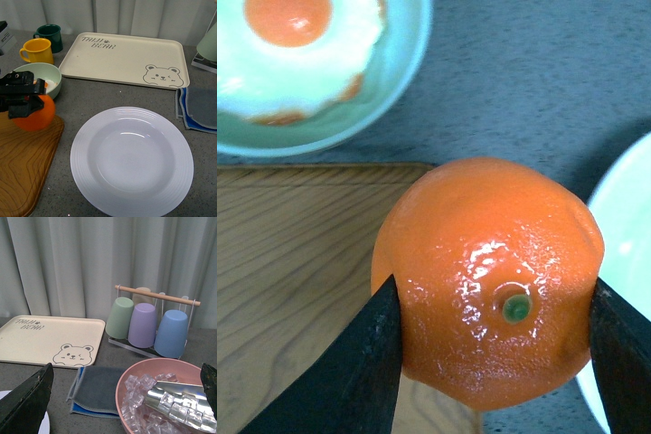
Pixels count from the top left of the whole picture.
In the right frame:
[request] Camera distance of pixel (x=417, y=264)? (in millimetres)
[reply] ~90 mm
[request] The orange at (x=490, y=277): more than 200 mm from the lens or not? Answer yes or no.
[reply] No
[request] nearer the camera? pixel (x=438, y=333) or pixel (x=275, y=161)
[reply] Pixel (x=438, y=333)
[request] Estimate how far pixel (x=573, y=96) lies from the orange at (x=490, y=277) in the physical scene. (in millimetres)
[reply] ~184 mm
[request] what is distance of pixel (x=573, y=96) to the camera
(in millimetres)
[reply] ~226 mm
